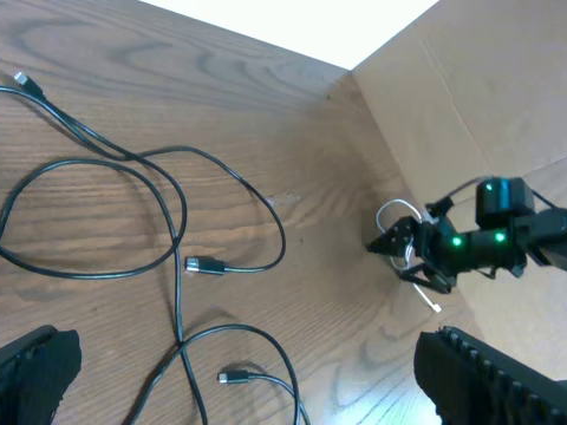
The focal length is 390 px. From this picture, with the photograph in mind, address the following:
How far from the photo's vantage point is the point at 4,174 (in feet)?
0.926

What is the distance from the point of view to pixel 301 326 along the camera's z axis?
0.468 meters

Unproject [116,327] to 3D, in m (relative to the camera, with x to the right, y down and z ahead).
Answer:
(-0.136, 0.094, 0.301)

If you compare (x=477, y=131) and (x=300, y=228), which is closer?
(x=300, y=228)

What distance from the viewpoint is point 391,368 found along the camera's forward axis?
573mm

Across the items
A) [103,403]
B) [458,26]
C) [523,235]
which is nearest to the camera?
[103,403]

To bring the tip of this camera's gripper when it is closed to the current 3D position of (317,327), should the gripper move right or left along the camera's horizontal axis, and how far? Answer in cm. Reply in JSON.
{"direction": "right", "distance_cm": 5.0}

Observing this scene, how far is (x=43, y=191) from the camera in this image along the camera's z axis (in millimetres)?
300

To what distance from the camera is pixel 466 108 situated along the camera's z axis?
85.8cm

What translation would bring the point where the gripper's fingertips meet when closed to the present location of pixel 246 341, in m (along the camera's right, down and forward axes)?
(-0.030, 0.100, 0.299)

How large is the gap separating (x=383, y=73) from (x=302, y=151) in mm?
441

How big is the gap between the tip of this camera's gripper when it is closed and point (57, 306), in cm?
24.3

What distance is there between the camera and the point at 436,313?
77.1cm

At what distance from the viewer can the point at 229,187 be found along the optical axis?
47.4cm

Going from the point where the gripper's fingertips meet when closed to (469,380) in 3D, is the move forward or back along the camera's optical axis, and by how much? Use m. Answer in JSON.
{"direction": "back", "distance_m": 0.018}

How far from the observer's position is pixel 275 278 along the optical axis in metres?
0.469

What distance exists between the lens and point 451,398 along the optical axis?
0.083m

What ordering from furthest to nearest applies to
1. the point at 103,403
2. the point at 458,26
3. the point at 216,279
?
the point at 458,26, the point at 216,279, the point at 103,403

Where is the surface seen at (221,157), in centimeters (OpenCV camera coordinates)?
(-8.0, -7.0, 48.6)

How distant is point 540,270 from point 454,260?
1.222 ft

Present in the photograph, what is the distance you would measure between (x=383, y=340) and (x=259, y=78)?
0.462m

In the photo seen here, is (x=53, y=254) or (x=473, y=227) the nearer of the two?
(x=53, y=254)

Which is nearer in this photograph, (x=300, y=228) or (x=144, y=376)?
(x=144, y=376)

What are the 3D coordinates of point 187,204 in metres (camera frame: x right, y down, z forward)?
(-0.105, -0.008, 0.411)

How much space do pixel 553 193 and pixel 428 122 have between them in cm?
28.4

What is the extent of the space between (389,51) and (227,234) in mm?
721

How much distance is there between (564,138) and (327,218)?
1.677ft
